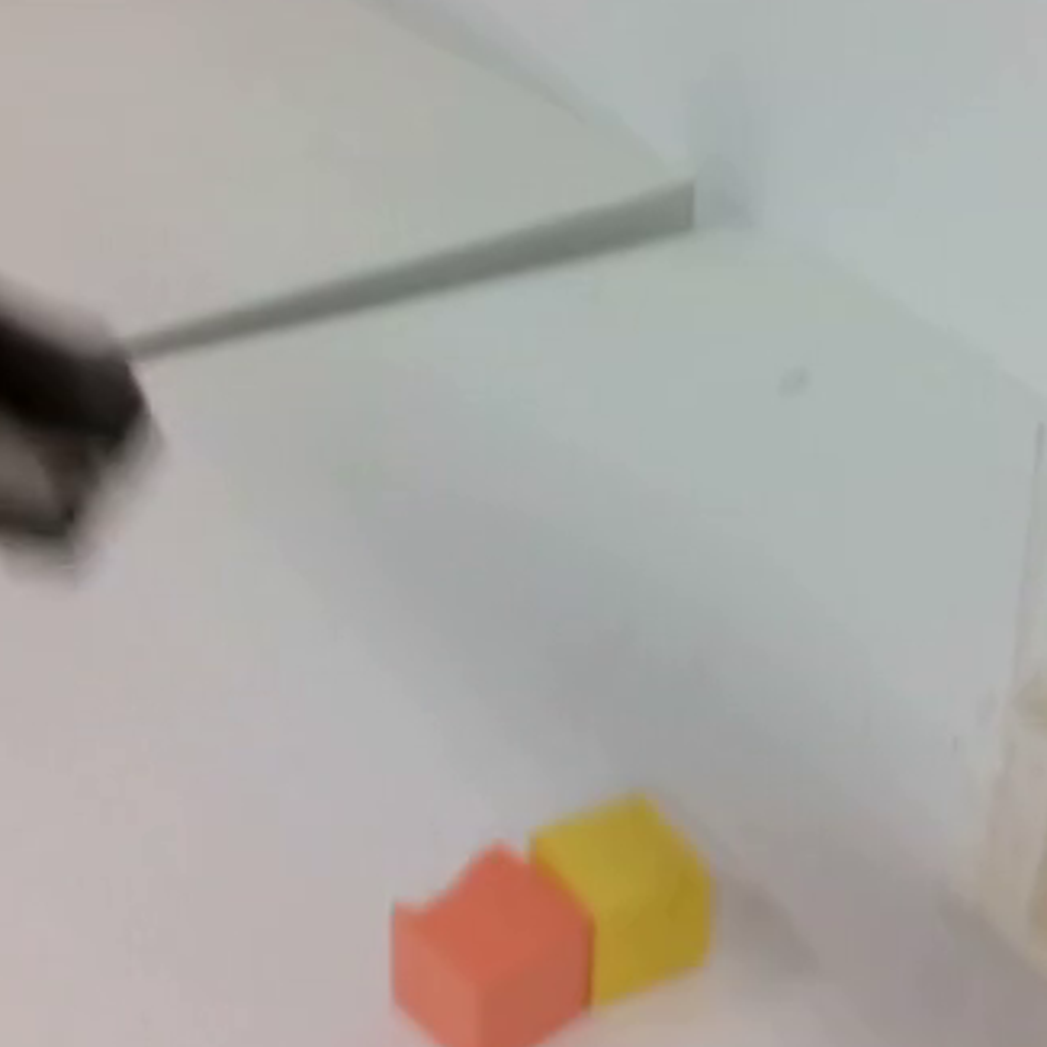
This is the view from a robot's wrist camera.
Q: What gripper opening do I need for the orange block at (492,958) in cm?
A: 5.1
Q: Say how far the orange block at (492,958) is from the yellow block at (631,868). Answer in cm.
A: 4.6
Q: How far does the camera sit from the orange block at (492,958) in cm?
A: 46.5
